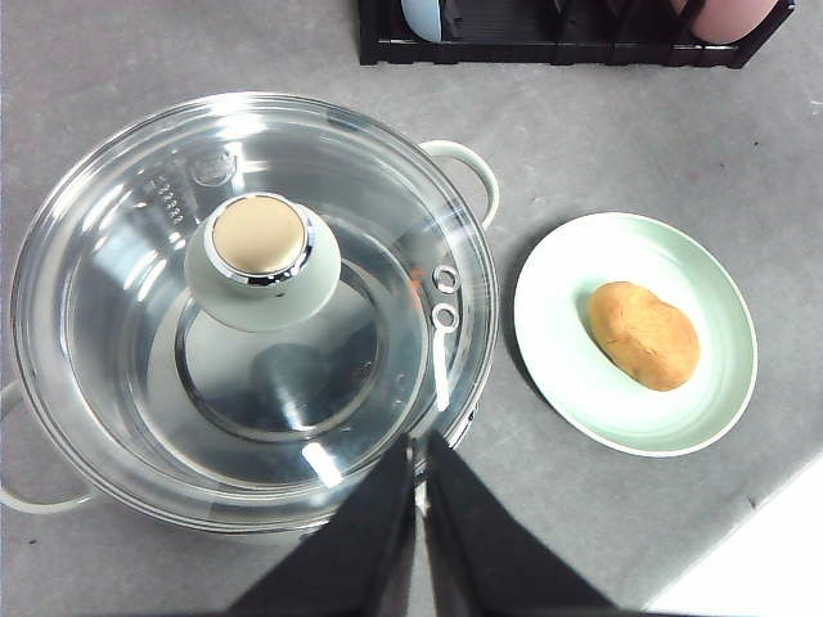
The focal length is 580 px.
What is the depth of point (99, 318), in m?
0.33
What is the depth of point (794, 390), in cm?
49.7
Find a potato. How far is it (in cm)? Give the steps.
Location: (647, 334)
Edges: (590, 297), (693, 370)
Size in pixels = sqrt((693 - 590)^2 + (370 - 297)^2) = 126 px
Physical size ≈ 9.4 cm
Depth = focal length * physical size / size in pixels = 580 * 9.4 / 126 = 43.3 cm
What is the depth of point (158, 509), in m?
0.26
